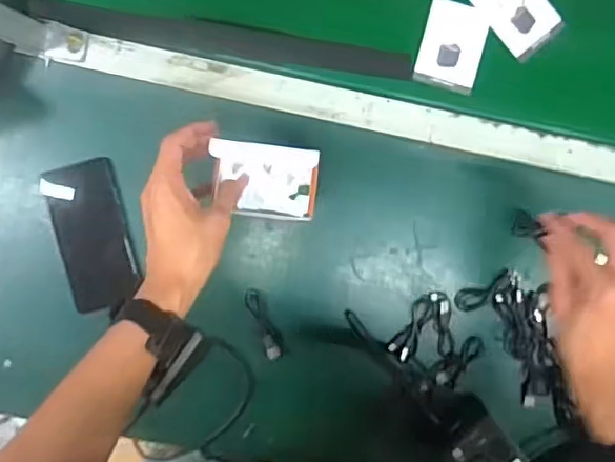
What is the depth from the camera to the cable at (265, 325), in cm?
72.0
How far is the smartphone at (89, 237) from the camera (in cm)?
71.2
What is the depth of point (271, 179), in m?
0.588
